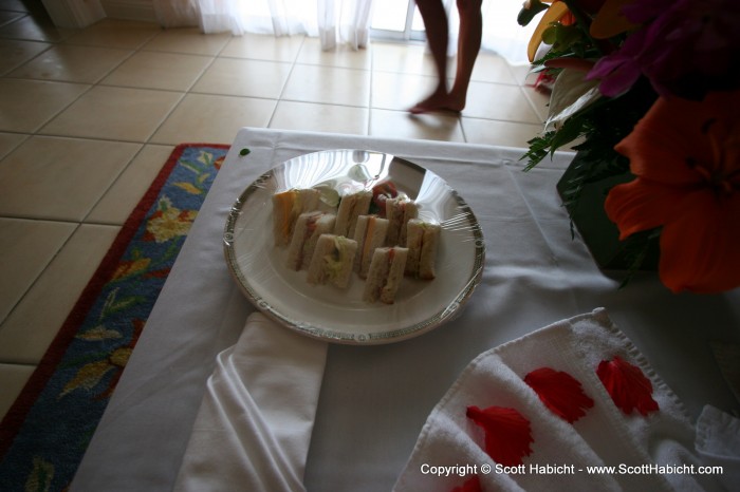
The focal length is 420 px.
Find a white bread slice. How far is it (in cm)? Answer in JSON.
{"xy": [368, 241], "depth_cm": 43.4}
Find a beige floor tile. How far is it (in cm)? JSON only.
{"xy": [114, 114], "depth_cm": 109.5}
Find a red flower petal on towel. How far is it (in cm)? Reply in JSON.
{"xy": [559, 393], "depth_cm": 32.3}
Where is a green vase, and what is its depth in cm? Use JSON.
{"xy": [595, 219], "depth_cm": 44.0}
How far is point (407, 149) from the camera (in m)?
0.59
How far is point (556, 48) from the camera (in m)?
0.37
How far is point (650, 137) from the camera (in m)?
0.26
